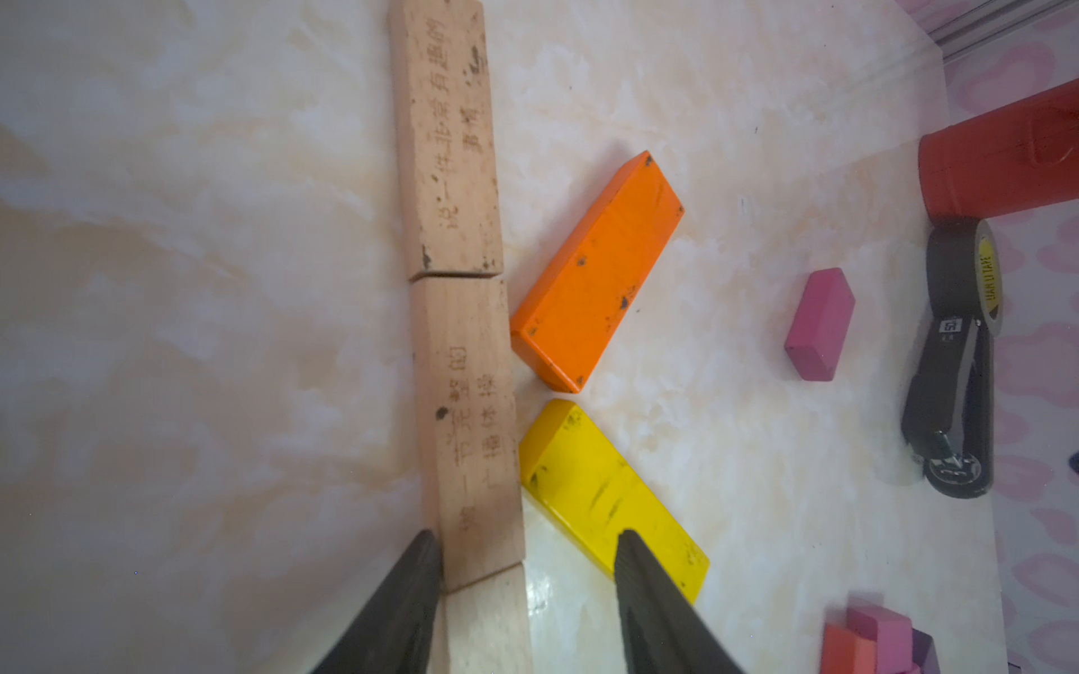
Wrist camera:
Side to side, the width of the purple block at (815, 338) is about 33 mm.
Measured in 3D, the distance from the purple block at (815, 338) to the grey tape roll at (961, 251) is 280 mm.
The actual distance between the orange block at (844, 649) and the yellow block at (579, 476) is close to 223 mm.
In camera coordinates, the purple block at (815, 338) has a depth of 204 mm.
